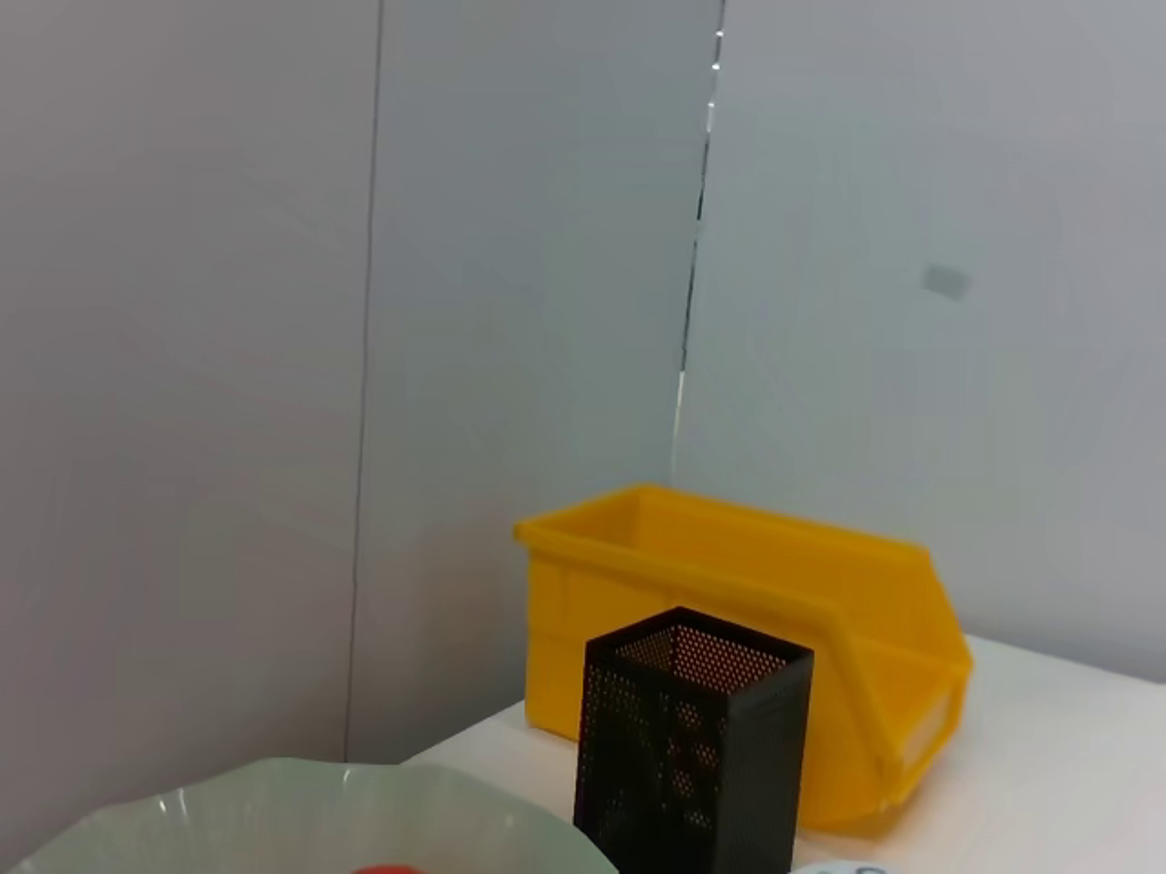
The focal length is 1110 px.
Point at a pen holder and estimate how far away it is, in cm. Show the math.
Pixel: (693, 747)
Edge pixels: (580, 735), (802, 751)
Size in pixels = √((802 - 580)² + (751 - 735)²) = 223 px
Physical size ≈ 9.4 cm
Distance from the camera = focal length × physical size / size in pixels = 1110 × 9.4 / 223 = 46.8 cm
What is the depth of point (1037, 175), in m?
0.782
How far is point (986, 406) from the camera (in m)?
0.822
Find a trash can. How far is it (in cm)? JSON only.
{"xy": [766, 603], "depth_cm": 51.5}
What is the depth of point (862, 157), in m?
0.831
